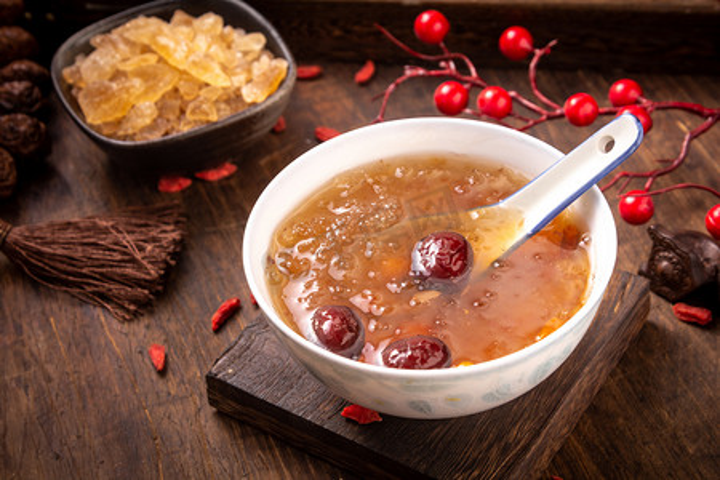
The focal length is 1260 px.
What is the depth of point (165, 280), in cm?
49.8
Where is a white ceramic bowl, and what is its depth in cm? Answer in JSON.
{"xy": [448, 380], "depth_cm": 36.2}
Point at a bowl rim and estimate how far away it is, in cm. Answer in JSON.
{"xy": [432, 373], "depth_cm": 35.9}
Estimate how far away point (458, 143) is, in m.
0.44
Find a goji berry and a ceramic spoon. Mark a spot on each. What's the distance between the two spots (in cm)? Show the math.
Goji berry: pixel (216, 172), depth: about 54.1 cm
Ceramic spoon: pixel (538, 197), depth: about 41.1 cm
Gap in the image plane: about 12.0 cm
Depth gap = 54.1 - 41.1 = 13.0 cm
Distance = sqrt(gap in the image plane^2 + depth gap^2) = sqrt(12.0^2 + 13.0^2) = 17.7 cm
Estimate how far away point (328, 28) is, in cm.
58.5
